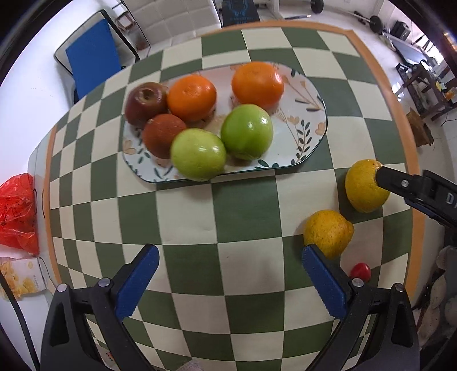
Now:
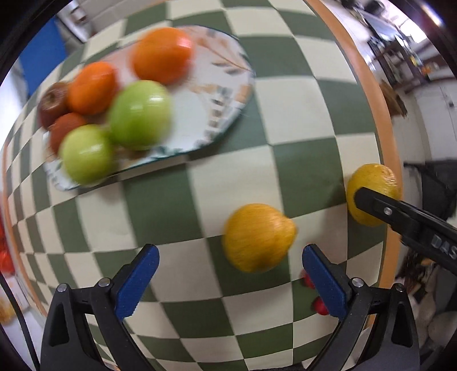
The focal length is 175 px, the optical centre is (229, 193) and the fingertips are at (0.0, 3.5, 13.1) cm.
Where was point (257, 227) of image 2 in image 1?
[331, 225]
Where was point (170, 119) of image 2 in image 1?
[271, 139]
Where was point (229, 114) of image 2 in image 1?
[312, 143]
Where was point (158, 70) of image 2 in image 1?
[260, 98]
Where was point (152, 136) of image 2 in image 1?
[261, 149]
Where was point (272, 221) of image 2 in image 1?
[339, 222]
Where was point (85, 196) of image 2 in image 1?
[166, 192]
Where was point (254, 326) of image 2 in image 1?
[303, 322]
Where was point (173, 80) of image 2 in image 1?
[269, 108]
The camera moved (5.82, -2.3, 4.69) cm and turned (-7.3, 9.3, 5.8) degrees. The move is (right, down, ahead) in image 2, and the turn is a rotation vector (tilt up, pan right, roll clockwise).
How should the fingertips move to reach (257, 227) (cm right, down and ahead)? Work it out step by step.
Same point in image 1: (331, 225)
Lens distortion: too large to triangulate
Estimated depth ~ 12.1 cm
Right of the camera = (x - centre x) * depth / focal length = (257 - 229) * 12.1 / 175 = 1.9 cm
Down from the camera = (y - centre y) * depth / focal length = (227 - 193) * 12.1 / 175 = 2.4 cm
From the fingertips = (right, down, depth) - fingertips = (1.9, 2.4, 12.1) - (0.0, 3.5, 13.1) = (1.9, -1.1, -1.0) cm
Between the fingers? maybe
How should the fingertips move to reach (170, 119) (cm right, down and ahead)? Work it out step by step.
Same point in image 1: (271, 139)
Lens distortion: too large to triangulate
Estimated depth ~ 13.0 cm
Right of the camera ~ -4.9 cm
Down from the camera ~ -6.1 cm
From the fingertips = (right, down, depth) - fingertips = (-4.9, -6.1, 13.0) - (0.0, 3.5, 13.1) = (-4.9, -9.6, -0.1) cm
Between the fingers? no
